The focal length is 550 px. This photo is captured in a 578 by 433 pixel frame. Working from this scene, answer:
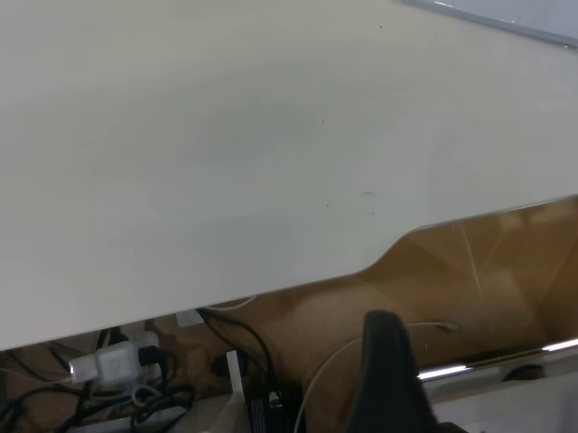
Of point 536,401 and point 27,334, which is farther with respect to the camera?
point 536,401

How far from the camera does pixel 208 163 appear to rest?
434 mm

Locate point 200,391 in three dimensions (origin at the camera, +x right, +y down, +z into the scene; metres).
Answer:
(-0.202, 0.361, 1.190)

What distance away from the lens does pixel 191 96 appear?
0.442m

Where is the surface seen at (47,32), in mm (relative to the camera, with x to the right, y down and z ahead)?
(-197, -152, 445)

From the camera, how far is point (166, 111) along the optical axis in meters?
0.439

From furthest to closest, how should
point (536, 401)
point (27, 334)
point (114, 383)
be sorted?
1. point (114, 383)
2. point (536, 401)
3. point (27, 334)

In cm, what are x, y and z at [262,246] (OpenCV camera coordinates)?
(-2.5, 1.8, 42.5)

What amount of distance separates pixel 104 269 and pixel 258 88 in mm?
185

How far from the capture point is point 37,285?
0.415m

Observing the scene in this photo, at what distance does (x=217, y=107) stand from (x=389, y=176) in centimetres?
14.8

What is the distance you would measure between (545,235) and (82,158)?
1.103 m

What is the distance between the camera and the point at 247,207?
0.429 meters

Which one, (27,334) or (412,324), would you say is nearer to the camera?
(27,334)

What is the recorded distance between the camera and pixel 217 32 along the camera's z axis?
45.2 centimetres

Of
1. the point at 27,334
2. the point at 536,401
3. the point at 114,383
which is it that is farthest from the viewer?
the point at 114,383

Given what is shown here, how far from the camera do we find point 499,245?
125.0 cm

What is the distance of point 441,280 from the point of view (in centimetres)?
123.7

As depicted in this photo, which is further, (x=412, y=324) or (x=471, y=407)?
(x=412, y=324)

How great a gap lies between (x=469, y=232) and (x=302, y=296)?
404 millimetres

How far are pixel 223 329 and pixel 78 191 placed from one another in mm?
830

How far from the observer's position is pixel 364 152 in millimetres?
440

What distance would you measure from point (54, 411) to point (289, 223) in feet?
3.290
